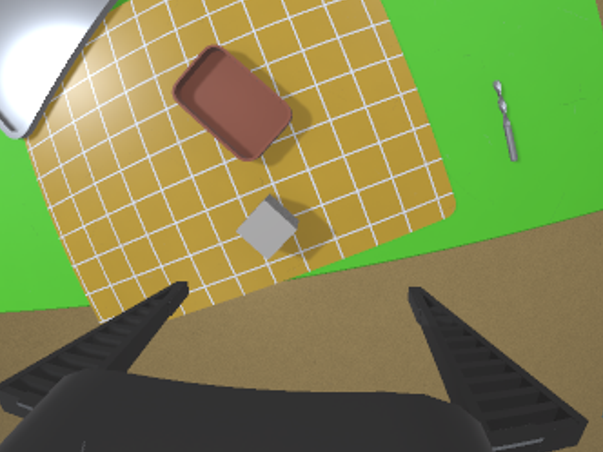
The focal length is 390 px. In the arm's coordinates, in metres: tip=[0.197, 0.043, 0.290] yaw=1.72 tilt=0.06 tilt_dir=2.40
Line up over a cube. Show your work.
Cube: pixel (267, 227)
Going straight down, the gripper lands at: (306, 208)
Offset right in the image ~ -0.031 m
Offset up in the image ~ -0.010 m
Image right, in the arm's axes = (cos(yaw), sin(yaw)) = (cos(1.72), sin(1.72)) = (-0.149, 0.989)
Image up, in the arm's axes = (-sin(yaw), cos(yaw)) = (-0.989, -0.149)
Move = offset right * image right + offset up * image up = -0.031 * (-0.149, 0.989) + (-0.010) * (-0.989, -0.149) = (0.015, -0.029) m
New position = tip + move = (0.197, 0.043) + (0.015, -0.029) = (0.212, 0.014) m
Length of the move = sqrt(0.015**2 + (-0.029)**2) = 0.033 m
Lined up to begin with (within 0.02 m)? 0.033 >= 0.02, so no
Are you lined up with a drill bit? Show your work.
Drill bit: pixel (505, 122)
Going straight down, the gripper lands at: (306, 208)
Offset right in the image ~ 0.189 m
Offset up in the image ~ 0.083 m
Image right, in the arm's axes = (cos(yaw), sin(yaw)) = (cos(1.72), sin(1.72)) = (-0.149, 0.989)
Image up, in the arm's axes = (-sin(yaw), cos(yaw)) = (-0.989, -0.149)
Move = offset right * image right + offset up * image up = 0.189 * (-0.149, 0.989) + 0.083 * (-0.989, -0.149) = (-0.110, 0.175) m
New position = tip + move = (0.197, 0.043) + (-0.110, 0.175) = (0.087, 0.218) m
Length of the move = sqrt((-0.110)**2 + 0.175**2) = 0.207 m
Lined up (within 0.02 m)? 0.207 >= 0.02, so no
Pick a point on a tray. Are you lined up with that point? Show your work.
Tray: pixel (231, 104)
Going straight down, the gripper lands at: (306, 208)
Offset right in the image ~ -0.067 m
Offset up in the image ~ 0.095 m
Image right, in the arm's axes = (cos(yaw), sin(yaw)) = (cos(1.72), sin(1.72)) = (-0.149, 0.989)
Image up, in the arm's axes = (-sin(yaw), cos(yaw)) = (-0.989, -0.149)
Move = offset right * image right + offset up * image up = -0.067 * (-0.149, 0.989) + 0.095 * (-0.989, -0.149) = (-0.084, -0.080) m
New position = tip + move = (0.197, 0.043) + (-0.084, -0.080) = (0.113, -0.037) m
Length of the move = sqrt((-0.084)**2 + (-0.080)**2) = 0.116 m
Lined up (within 0.02 m)? 0.116 >= 0.02, so no
